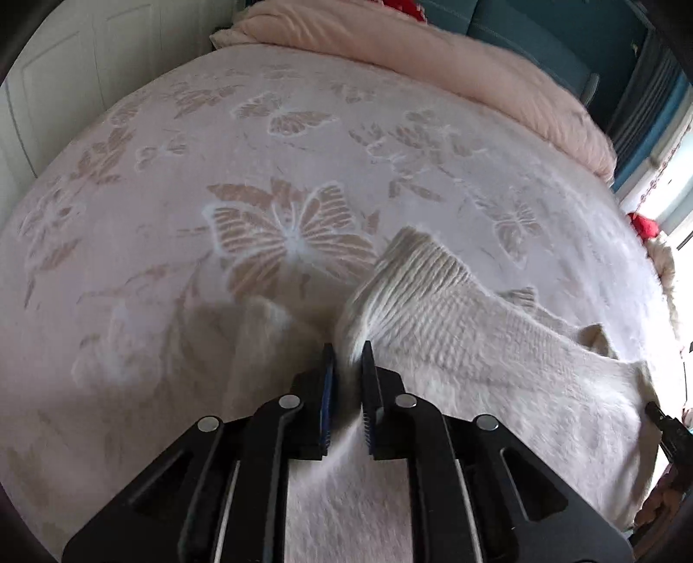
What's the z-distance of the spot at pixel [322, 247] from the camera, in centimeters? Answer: 17.4
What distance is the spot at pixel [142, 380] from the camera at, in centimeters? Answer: 10.5
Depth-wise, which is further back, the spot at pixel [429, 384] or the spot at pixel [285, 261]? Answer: spot at pixel [285, 261]
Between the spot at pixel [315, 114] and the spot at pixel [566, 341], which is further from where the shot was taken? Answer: spot at pixel [315, 114]
